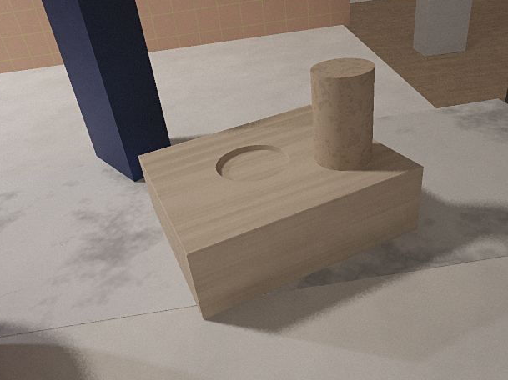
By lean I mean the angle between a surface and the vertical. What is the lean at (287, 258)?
0°.
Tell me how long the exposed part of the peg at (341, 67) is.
6 centimetres.
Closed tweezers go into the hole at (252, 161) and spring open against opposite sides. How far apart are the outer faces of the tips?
5 centimetres.
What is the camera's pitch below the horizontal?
32°.
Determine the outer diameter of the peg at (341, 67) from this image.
4 centimetres.
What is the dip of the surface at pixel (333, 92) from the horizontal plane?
90°.
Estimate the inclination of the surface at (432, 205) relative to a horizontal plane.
0°.
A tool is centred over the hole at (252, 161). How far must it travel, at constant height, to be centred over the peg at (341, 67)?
6 centimetres.
